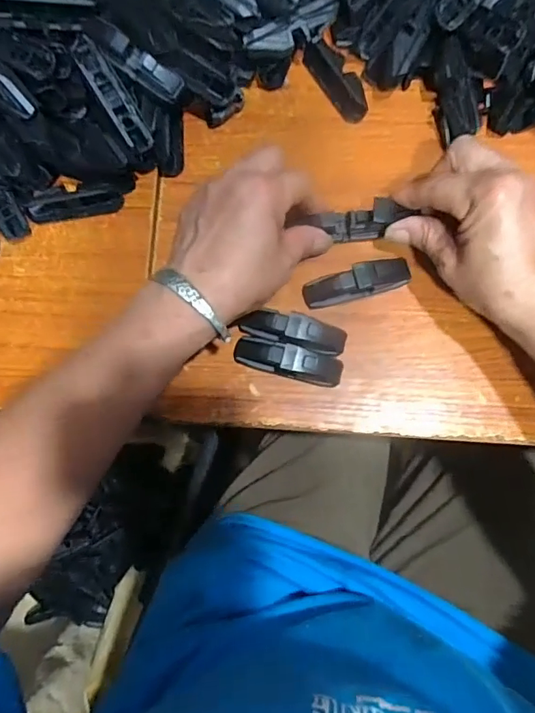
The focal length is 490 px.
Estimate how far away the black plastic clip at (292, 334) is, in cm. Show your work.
Endpoints: (240, 317), (345, 343)
Physical size: about 7.6 cm
Size in the image = sqrt((345 - 240)^2 + (343 - 317)^2) = 108 px
Distance = focal length * physical size / size in the image = 490 * 7.6 / 108 = 34.5 cm
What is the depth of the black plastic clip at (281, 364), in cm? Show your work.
Endpoints: (234, 347), (341, 375)
Physical size: about 7.6 cm
Size in the image = sqrt((341 - 234)^2 + (375 - 347)^2) = 111 px
Distance = focal length * physical size / size in the image = 490 * 7.6 / 111 = 33.5 cm
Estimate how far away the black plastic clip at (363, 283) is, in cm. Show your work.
Endpoints: (302, 295), (409, 267)
Physical size: about 7.7 cm
Size in the image = sqrt((409 - 302)^2 + (295 - 267)^2) = 111 px
Distance = focal length * physical size / size in the image = 490 * 7.7 / 111 = 34.0 cm
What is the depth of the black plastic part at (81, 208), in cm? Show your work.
Endpoints: (26, 210), (124, 198)
Physical size: about 7.5 cm
Size in the image = sqrt((124 - 26)^2 + (210 - 198)^2) = 99 px
Distance = focal length * physical size / size in the image = 490 * 7.5 / 99 = 37.1 cm
